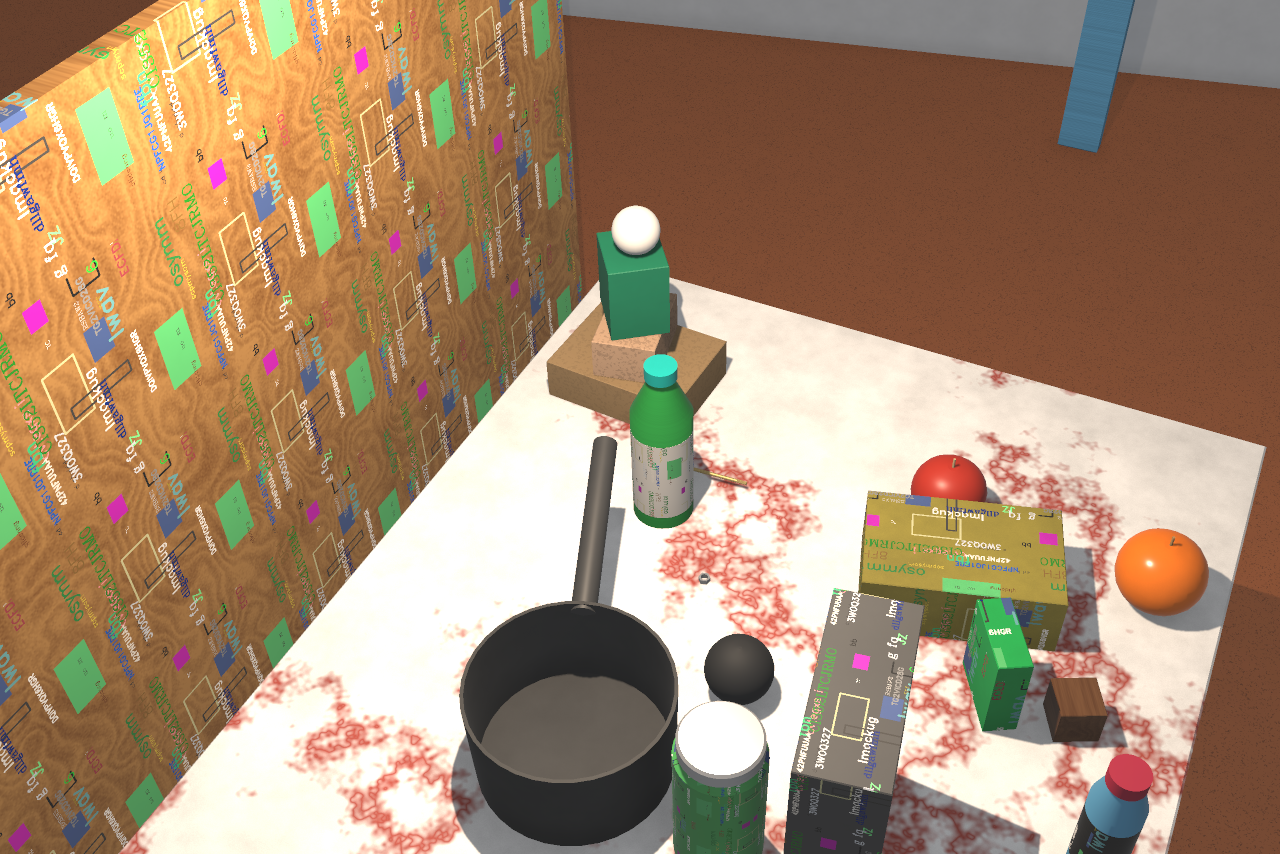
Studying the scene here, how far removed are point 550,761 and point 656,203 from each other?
2.13m

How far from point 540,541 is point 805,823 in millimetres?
469

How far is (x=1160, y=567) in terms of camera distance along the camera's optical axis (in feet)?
3.82

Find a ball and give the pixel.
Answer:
[635, 230]

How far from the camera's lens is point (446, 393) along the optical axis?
56.80 inches

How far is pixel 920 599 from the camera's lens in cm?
116.6

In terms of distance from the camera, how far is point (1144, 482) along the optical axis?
1326mm

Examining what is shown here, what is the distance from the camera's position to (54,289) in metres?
0.91

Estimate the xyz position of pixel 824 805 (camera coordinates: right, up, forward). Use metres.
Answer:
(0.119, -0.243, 0.876)

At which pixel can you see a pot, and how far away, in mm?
(573, 704), 1153 mm

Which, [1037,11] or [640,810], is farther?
[1037,11]

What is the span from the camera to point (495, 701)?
3.741ft

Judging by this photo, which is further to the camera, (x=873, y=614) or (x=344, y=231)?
(x=344, y=231)

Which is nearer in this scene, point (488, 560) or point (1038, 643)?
point (1038, 643)

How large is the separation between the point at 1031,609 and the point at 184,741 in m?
0.74

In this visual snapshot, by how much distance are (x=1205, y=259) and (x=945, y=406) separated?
5.752ft

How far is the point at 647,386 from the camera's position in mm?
1204

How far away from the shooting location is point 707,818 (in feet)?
3.17

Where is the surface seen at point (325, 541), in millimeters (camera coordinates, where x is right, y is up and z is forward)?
(-303, -110, 1311)
